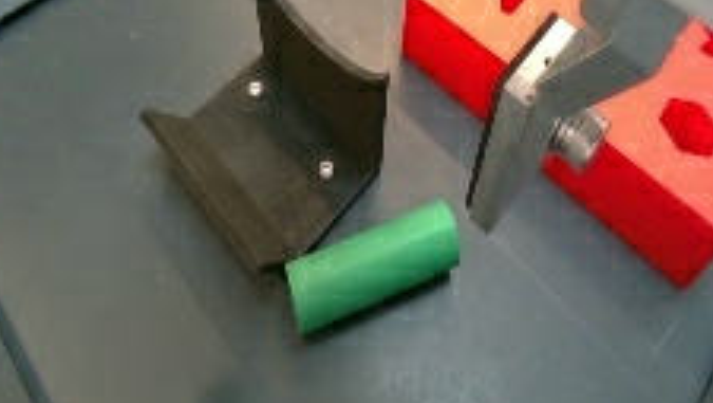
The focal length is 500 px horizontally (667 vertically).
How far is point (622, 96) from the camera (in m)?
0.310
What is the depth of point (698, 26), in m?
0.339
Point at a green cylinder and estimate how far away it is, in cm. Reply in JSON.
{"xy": [375, 268], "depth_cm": 28.0}
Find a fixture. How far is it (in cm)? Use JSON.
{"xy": [280, 131], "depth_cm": 34.9}
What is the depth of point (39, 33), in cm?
39.9
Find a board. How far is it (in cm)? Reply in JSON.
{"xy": [473, 26], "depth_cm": 33.6}
